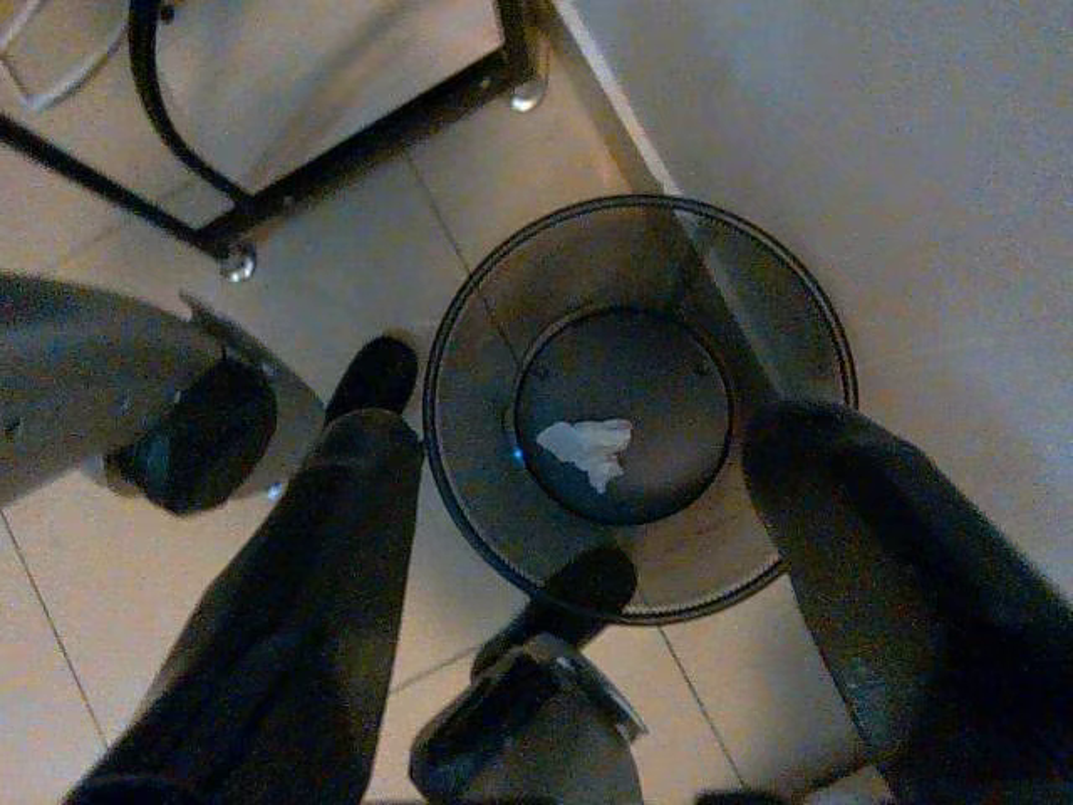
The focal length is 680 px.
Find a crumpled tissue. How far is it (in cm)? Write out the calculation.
Position in the image: (584, 443)
Endpoints: (571, 465), (608, 420)
Apparent size = √((608 − 571)² + (465 − 420)²) = 58 px
Real size ≈ 5.4 cm
Depth = focal length × real size ÷ apparent size = 680 × 5.4 ÷ 58 = 63.3 cm
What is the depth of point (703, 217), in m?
0.42
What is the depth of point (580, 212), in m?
0.39
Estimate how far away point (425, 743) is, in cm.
27.7
